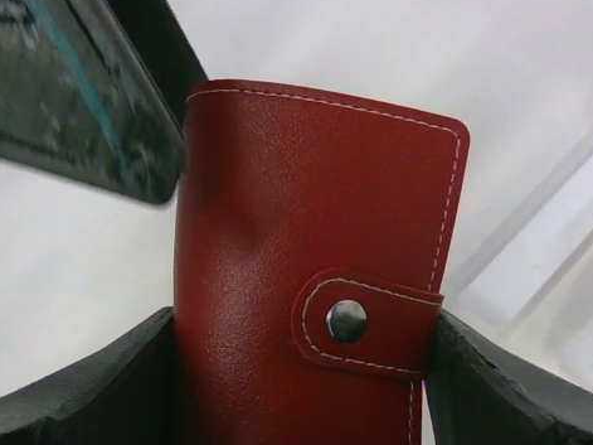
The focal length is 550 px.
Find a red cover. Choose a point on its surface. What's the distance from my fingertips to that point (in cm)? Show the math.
Where the fingertips would meet: pixel (301, 316), depth ~ 15.0 cm
Red cover: pixel (322, 180), depth ~ 12.2 cm
Ahead = object depth - fingertip depth = 12.2 - 15.0 = -2.8 cm
Right of the fingertips ~ 0.5 cm
Down from the fingertips ~ -3.3 cm
Distance = sqrt(ahead**2 + right**2 + down**2) = sqrt((-2.8)**2 + 0.5**2 + (-3.3)**2) = 4.4 cm
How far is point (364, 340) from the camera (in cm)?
11.8
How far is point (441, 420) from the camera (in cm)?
12.4
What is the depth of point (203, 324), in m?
0.12
